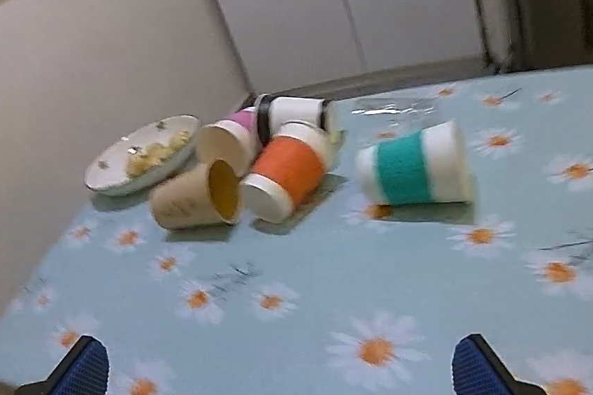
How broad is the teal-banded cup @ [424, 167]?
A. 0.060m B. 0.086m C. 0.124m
A
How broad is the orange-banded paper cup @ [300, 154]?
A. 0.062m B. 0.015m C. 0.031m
A
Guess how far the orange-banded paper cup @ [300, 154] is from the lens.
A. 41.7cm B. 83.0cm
A
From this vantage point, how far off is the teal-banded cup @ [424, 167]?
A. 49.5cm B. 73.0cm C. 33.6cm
C
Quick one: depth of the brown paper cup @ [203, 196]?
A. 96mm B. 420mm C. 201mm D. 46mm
B
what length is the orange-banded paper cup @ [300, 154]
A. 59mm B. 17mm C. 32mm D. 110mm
D
